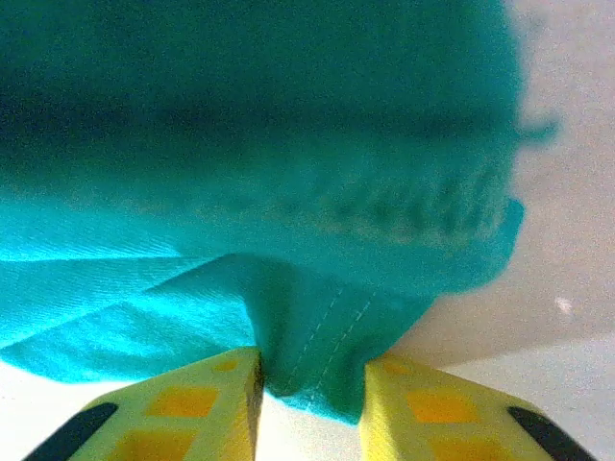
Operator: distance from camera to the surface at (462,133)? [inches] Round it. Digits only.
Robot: 3
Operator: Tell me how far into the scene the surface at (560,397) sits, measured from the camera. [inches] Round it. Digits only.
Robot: 3
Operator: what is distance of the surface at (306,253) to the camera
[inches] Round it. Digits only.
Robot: 3
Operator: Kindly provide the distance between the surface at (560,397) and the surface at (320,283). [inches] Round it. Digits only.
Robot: 2
